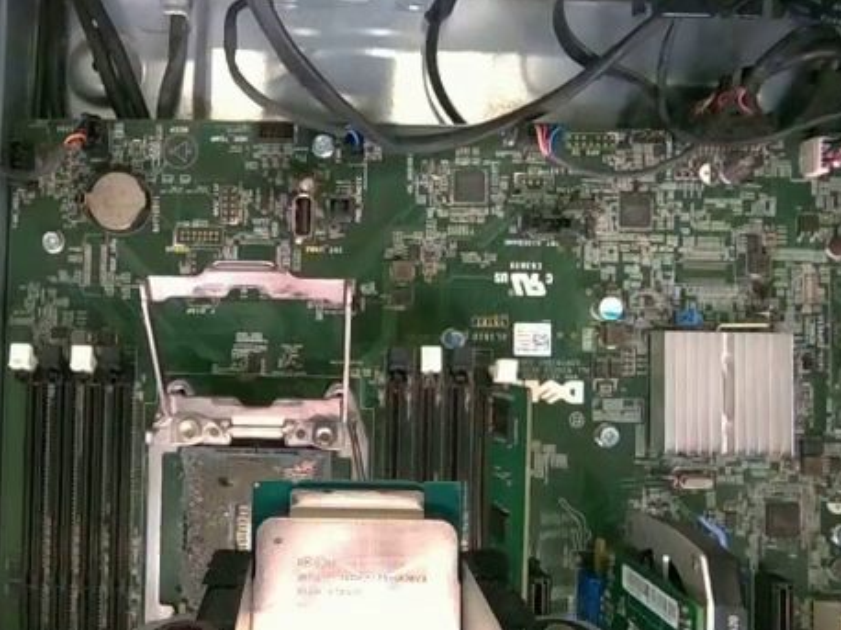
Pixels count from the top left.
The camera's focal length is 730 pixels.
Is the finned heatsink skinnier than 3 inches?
Yep
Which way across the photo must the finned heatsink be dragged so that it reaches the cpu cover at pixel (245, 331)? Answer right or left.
left
